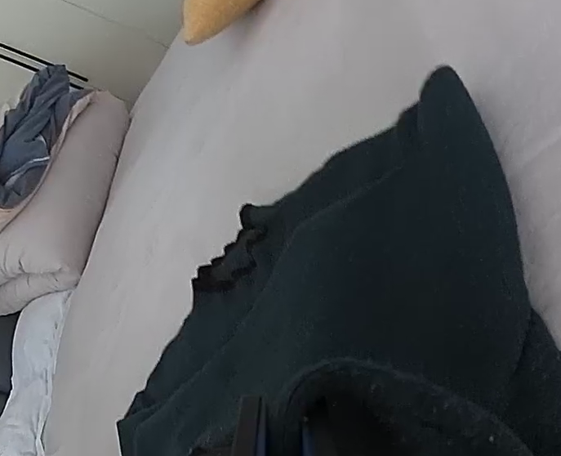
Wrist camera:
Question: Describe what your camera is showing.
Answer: A dark green garment lies on a pale sheet, with folded bedding and a bluish-grey cloth off to the left and a yellowish object partly visible at the top.

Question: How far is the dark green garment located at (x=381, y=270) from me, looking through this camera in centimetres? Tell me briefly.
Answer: 21.2 centimetres or so.

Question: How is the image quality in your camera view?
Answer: The view is a little soft and grainy, with fairly dim, even lighting.

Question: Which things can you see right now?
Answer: I can see a dark garment, a pale sheet, folded bedding, a bluish-grey cloth and part of a yellowish object.

